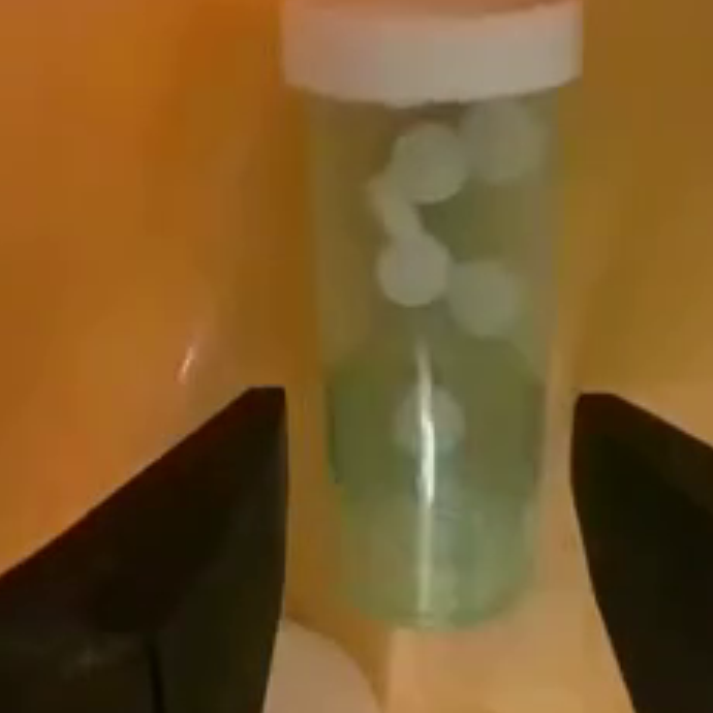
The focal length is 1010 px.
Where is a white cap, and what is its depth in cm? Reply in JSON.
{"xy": [392, 44], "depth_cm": 8.6}
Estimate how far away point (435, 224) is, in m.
0.095
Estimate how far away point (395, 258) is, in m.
0.096
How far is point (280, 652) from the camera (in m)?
0.119
